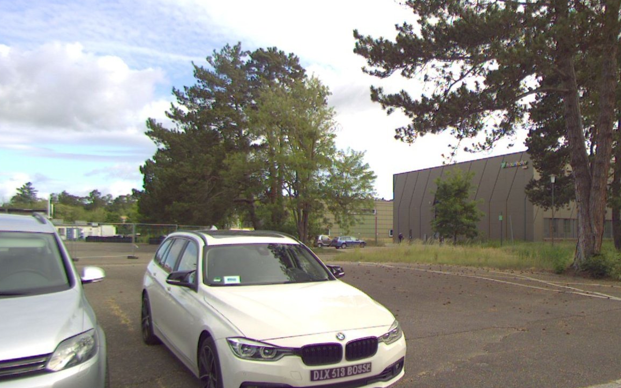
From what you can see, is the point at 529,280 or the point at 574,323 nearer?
the point at 574,323

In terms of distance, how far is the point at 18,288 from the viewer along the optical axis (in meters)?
4.29

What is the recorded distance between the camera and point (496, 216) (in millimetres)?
57381

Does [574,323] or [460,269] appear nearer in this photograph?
[574,323]

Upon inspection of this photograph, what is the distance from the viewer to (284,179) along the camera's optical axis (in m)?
51.0

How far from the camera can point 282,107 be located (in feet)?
139

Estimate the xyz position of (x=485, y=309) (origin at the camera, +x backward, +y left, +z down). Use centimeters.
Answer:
(-897, -310, 197)

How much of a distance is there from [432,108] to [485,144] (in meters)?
8.13

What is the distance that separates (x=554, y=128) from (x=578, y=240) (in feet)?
96.5

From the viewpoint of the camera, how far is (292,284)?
5088 millimetres

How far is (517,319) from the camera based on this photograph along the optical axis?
8117 millimetres

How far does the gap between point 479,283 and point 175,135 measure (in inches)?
1512

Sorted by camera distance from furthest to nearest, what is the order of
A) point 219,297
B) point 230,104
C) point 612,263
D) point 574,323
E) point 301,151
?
1. point 230,104
2. point 301,151
3. point 612,263
4. point 574,323
5. point 219,297

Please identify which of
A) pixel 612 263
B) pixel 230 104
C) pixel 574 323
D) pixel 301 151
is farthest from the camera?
pixel 230 104

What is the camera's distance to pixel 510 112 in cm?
1379

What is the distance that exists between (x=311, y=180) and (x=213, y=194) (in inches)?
705

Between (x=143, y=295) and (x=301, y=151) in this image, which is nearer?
(x=143, y=295)

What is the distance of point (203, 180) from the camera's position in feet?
150

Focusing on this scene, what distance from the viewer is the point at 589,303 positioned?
9564mm

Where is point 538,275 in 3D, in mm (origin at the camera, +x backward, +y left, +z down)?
(-14374, -6551, 2248)

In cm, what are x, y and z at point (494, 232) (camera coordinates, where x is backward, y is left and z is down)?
(-5731, -2079, 411)

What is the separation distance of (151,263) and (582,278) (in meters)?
11.7

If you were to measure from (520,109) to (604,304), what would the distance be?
6.27 metres
